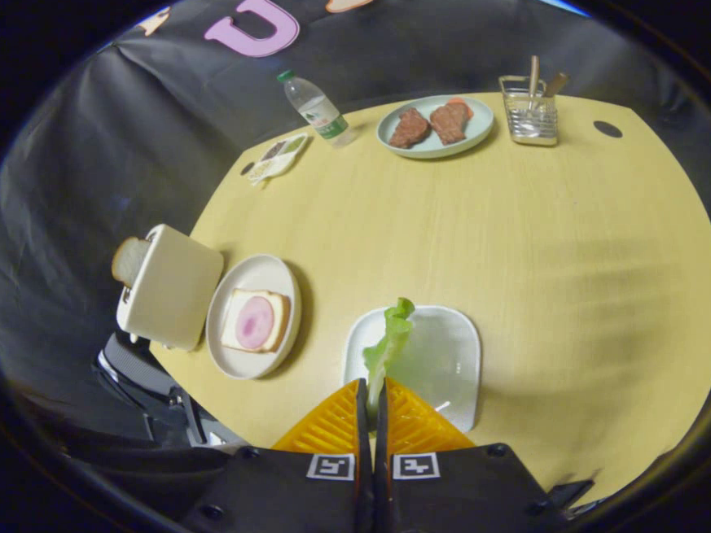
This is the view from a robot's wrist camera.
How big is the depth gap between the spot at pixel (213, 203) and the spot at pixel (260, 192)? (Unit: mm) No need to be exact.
132 millimeters

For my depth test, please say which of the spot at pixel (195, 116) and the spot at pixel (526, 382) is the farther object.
the spot at pixel (195, 116)

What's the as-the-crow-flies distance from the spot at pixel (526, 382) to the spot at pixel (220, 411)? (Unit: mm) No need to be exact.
457 millimeters

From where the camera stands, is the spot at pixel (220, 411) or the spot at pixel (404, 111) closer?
the spot at pixel (220, 411)

